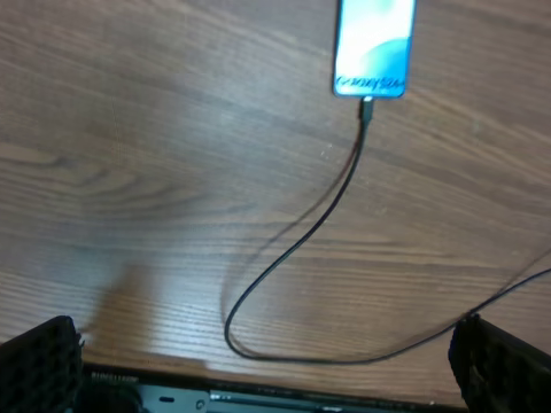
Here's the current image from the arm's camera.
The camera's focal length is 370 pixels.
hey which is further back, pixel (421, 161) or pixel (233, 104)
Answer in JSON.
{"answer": "pixel (421, 161)"}

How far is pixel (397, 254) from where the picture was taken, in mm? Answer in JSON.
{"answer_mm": 433}

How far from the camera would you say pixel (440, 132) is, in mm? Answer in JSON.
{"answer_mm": 408}

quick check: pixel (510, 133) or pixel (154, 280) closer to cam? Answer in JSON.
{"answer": "pixel (154, 280)"}

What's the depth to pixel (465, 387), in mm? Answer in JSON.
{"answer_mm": 89}

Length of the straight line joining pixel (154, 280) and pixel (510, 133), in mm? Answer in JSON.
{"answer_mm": 422}

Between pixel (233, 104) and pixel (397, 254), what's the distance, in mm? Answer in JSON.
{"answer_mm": 248}

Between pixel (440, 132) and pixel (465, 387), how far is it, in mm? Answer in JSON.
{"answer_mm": 366}

